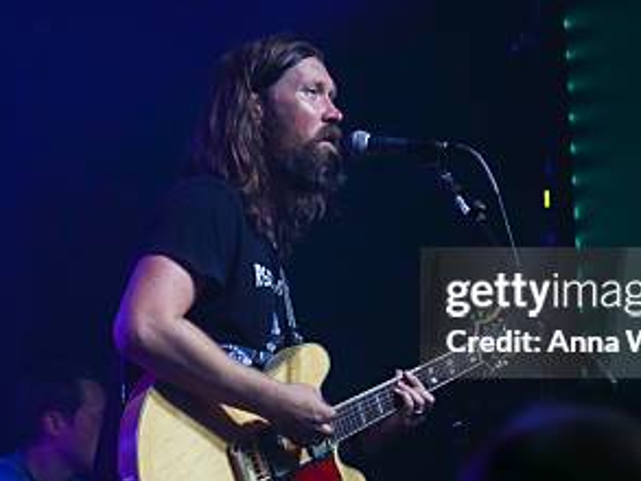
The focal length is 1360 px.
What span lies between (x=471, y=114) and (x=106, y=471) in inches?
150

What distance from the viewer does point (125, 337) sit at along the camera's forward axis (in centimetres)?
300

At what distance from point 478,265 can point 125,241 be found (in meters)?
1.54

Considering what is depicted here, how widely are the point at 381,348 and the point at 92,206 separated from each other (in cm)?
140

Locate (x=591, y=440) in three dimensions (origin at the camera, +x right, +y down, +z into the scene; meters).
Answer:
(0.19, 0.14, 0.95)

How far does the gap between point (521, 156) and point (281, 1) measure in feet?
4.54

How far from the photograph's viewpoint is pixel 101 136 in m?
5.85

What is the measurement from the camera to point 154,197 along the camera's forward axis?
5895 millimetres

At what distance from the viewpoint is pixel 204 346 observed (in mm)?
2961

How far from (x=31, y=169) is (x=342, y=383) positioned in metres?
1.62

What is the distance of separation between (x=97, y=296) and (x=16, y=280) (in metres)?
0.34

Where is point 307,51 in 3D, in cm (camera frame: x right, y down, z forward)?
(-4, -52, 375)

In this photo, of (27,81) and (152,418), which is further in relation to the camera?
(27,81)

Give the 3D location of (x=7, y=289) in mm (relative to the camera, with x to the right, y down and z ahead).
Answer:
(-1304, 205, 5685)

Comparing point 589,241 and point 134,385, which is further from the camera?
point 589,241

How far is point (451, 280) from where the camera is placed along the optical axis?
6.01 meters

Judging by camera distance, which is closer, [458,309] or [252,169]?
[252,169]

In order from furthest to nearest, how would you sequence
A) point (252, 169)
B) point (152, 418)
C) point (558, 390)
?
point (558, 390) → point (252, 169) → point (152, 418)

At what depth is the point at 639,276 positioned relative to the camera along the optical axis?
236 inches

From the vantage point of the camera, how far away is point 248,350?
3205 mm

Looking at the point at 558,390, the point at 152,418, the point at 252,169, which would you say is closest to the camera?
the point at 152,418

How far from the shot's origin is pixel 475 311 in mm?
5806

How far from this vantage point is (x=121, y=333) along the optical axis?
302 cm
